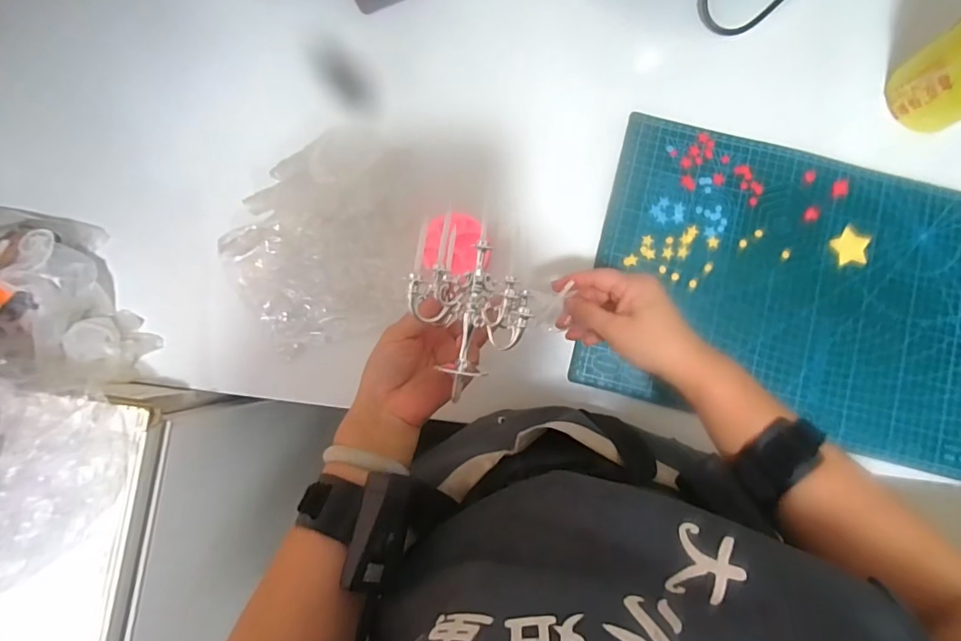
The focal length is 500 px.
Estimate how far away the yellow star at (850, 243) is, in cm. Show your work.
Edges: (828, 244), (871, 244)
Physical span ≈ 4.6 cm
Span in the image = 871 − 828 = 43 px
Distance from the camera = focal length × physical span ÷ span in the image = 500 × 4.6 ÷ 43 = 53.5 cm
